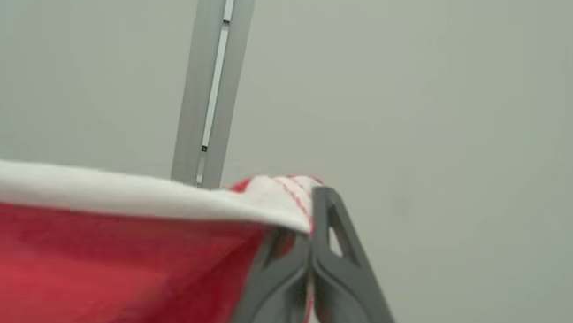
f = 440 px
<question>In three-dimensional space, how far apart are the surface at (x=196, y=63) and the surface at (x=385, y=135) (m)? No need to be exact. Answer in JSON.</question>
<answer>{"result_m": 0.24}</answer>
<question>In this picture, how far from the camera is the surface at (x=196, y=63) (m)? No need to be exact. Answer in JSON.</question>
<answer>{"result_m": 0.54}</answer>
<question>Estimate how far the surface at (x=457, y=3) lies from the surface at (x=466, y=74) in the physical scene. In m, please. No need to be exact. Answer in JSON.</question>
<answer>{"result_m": 0.08}</answer>
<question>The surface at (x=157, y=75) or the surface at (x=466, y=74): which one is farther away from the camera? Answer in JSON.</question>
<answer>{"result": "surface at (x=157, y=75)"}</answer>
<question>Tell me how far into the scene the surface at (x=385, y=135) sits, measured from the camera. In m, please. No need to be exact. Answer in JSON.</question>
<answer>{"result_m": 0.50}</answer>
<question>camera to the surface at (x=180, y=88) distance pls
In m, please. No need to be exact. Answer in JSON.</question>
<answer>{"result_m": 0.55}</answer>
